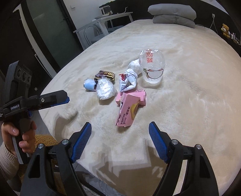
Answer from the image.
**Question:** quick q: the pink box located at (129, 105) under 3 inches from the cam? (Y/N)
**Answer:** N

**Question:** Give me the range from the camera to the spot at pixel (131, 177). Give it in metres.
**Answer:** approximately 0.132 metres

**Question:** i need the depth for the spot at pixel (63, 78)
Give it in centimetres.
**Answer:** approximately 39.9 centimetres

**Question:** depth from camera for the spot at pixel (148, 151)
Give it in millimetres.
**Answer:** approximately 147 millimetres

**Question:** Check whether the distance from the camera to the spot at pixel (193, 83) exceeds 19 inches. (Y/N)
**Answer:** N

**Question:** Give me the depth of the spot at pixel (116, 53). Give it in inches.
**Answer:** approximately 15.7 inches

